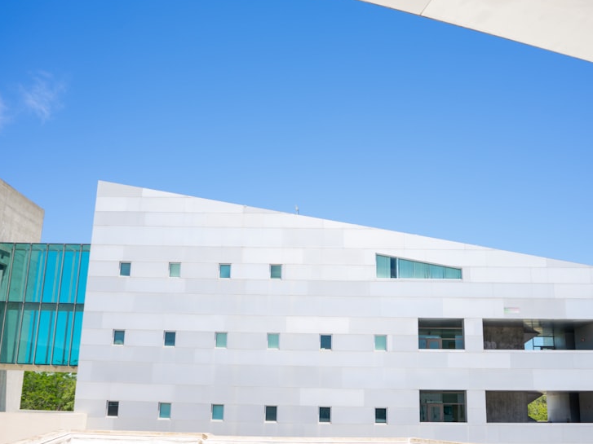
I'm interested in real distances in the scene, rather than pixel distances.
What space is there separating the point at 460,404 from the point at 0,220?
23287 millimetres

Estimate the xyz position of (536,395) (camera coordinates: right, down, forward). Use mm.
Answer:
(11799, 8549, 30294)

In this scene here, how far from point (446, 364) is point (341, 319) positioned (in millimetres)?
4810

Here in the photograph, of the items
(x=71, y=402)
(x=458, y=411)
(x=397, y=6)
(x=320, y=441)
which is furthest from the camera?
(x=71, y=402)

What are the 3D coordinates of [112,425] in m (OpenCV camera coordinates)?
(-7.52, 8.33, 25.50)

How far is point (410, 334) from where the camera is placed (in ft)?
86.0

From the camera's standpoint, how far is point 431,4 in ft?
13.0

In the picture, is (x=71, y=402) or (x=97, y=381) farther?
(x=71, y=402)

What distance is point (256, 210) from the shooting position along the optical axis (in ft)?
91.0

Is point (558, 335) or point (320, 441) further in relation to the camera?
point (558, 335)

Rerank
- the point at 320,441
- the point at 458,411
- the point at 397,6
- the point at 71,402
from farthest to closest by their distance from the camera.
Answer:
the point at 71,402 → the point at 458,411 → the point at 320,441 → the point at 397,6

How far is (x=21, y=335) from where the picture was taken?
2867 centimetres

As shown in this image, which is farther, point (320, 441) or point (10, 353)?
point (10, 353)

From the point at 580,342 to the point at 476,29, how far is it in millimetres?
28251

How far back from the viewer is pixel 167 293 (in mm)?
26822

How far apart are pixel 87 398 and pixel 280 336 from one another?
328 inches

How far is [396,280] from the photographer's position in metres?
26.8

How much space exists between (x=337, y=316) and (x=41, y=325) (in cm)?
1357

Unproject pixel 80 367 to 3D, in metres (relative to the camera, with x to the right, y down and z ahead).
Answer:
(-9.04, 6.12, 26.18)

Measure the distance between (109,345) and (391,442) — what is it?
1575 centimetres

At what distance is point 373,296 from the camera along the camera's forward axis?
26.6 meters

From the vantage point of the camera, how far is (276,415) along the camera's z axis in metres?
25.6

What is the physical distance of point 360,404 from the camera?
25.5 meters
